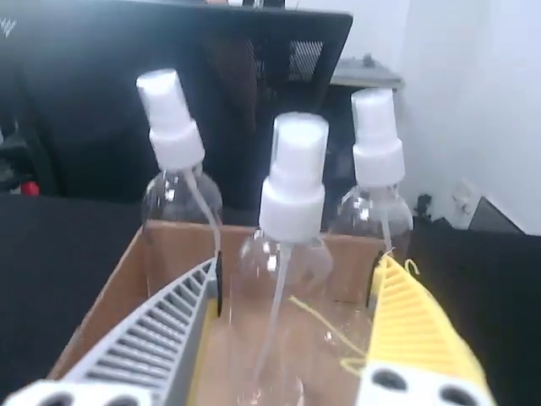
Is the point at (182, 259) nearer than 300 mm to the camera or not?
Yes.
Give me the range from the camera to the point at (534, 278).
315 mm.
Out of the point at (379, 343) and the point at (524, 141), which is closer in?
The point at (379, 343).
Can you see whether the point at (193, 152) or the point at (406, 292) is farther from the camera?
The point at (193, 152).
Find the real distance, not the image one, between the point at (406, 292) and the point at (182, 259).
135 mm.
